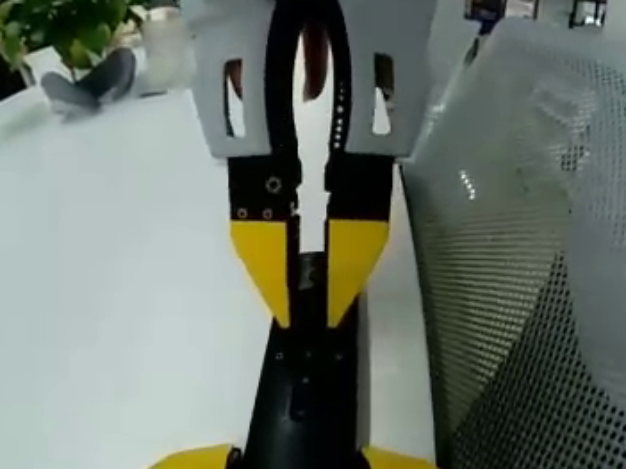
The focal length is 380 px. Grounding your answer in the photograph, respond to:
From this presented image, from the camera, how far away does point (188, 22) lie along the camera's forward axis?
108 millimetres

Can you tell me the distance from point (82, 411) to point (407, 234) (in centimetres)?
20.5

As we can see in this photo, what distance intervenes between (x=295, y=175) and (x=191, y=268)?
4.19 inches

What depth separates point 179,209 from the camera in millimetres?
259

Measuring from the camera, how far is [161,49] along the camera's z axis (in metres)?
0.53

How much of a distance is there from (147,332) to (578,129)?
242 mm

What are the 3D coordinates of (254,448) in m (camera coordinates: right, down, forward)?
(-0.021, 0.075, 0.117)

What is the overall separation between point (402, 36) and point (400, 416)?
0.14 m

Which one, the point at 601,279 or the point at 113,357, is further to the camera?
the point at 113,357

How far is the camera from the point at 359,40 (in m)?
0.11

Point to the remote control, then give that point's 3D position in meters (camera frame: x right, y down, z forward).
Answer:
[307,427], at (-0.002, 0.068, 0.121)

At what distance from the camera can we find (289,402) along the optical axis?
12.8 cm

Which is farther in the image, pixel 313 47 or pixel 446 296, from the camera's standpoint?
pixel 446 296

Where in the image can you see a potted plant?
(79, 8)

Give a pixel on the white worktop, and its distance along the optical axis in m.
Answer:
(16, 373), 0.137 m

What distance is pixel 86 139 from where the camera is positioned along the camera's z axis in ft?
1.31

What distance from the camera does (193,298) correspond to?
7.37 inches

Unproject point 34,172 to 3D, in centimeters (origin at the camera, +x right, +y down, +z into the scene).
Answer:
(-30.9, -7.7, 33.4)

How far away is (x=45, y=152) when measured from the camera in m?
0.38

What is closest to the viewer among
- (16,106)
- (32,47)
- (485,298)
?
(485,298)
